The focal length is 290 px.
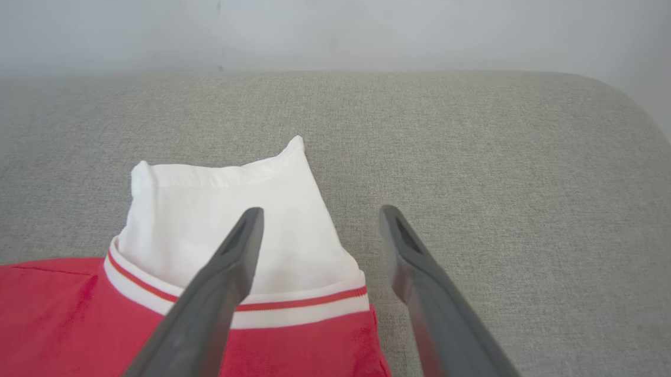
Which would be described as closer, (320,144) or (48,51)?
(320,144)

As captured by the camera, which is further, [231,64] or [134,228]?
[231,64]

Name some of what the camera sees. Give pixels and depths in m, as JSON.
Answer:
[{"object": "white sleeve", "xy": [189, 220], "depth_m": 0.185}]

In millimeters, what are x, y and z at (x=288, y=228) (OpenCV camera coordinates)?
(-30, 25, 185)

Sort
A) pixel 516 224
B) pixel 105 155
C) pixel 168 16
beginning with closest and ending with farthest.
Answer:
pixel 516 224, pixel 105 155, pixel 168 16

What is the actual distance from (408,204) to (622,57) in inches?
18.38

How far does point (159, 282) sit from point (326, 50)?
374mm

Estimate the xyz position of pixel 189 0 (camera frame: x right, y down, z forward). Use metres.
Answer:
(-0.184, -0.236, 0.371)

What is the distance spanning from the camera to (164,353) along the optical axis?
5.8 centimetres

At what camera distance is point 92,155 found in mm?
228

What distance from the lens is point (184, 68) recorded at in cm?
44.5

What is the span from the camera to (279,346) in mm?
151

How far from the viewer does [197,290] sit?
0.07 meters

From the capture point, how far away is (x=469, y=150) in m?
0.24

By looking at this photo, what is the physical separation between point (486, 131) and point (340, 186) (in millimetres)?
139

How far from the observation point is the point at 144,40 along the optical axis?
0.41 metres

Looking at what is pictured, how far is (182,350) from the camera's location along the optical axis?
2.33 inches

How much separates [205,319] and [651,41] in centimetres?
62.1
